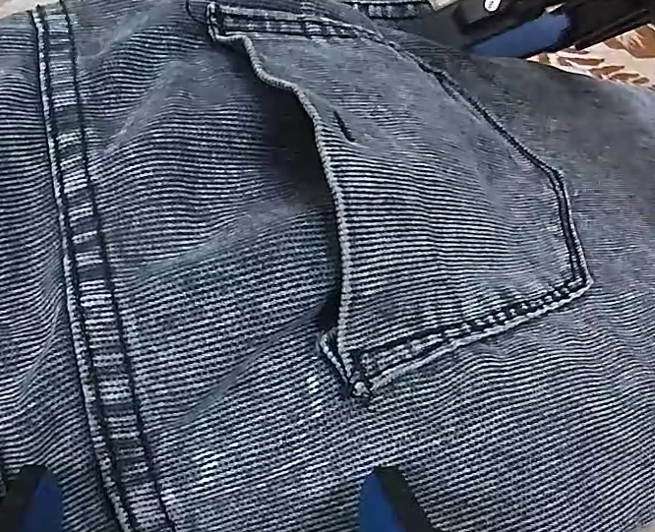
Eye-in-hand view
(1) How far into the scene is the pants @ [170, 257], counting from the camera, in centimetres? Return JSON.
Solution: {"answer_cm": 12.3}
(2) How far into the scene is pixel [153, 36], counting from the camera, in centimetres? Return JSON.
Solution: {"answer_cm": 15.8}
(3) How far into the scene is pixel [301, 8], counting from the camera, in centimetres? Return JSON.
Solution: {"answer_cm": 17.9}
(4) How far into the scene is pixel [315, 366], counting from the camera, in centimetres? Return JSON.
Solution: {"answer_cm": 12.3}
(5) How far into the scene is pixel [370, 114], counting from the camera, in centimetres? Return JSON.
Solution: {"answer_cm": 16.3}
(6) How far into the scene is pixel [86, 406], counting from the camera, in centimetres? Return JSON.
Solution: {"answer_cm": 10.6}
